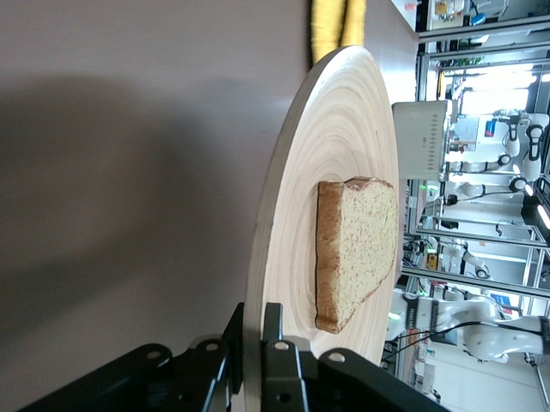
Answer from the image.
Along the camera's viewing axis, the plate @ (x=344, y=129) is 257 mm out.
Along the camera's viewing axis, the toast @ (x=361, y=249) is 278 mm out.
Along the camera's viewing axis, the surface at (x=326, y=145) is 241 mm out.
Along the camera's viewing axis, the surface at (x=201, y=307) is 332 mm out.
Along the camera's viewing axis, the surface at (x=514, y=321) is 997 mm out.
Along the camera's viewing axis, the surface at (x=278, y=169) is 146 mm out.
